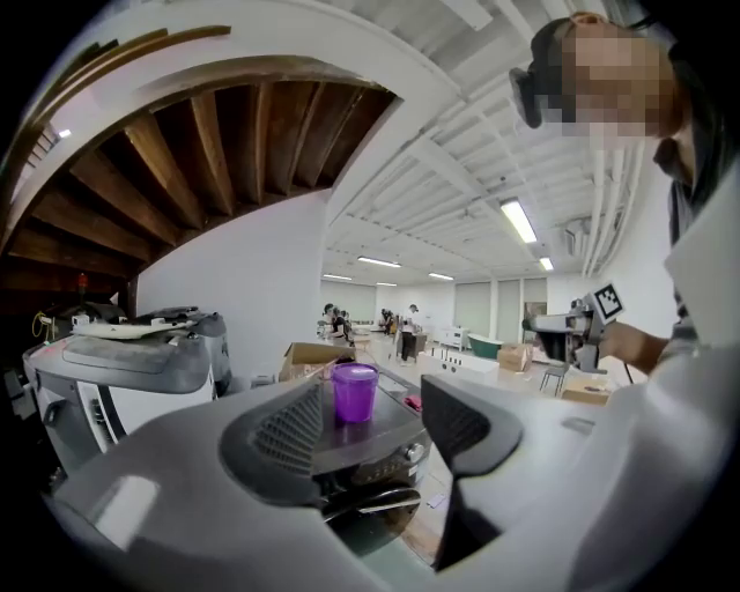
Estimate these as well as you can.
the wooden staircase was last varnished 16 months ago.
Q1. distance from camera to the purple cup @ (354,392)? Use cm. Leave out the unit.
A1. 52

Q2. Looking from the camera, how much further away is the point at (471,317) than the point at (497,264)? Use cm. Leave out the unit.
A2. 142

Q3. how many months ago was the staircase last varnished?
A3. it was last varnished 16 months ago.

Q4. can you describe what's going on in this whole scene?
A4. it's a fisheye view from a gripper in a big white-walled room with exposed ceiling beams and long strip lights. a purple container sits on a dark surface just past the gripper's jaws, with the underside of a wooden staircase at the upper left. a person wearing a cap is close by on the right, and a few more people are further back in the room.

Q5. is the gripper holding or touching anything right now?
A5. no, it looks empty

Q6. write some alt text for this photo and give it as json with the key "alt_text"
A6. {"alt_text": "fisheye view from a gripper facing a purple container on a dark surface, with a wooden staircase overhead and a large white room behind"}

